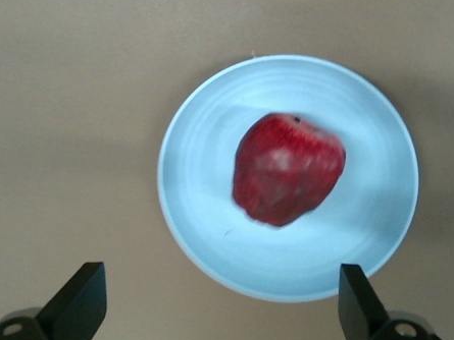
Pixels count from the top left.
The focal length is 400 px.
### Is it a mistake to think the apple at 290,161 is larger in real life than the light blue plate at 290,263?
yes

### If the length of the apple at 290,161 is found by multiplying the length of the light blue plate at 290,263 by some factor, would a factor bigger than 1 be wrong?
yes

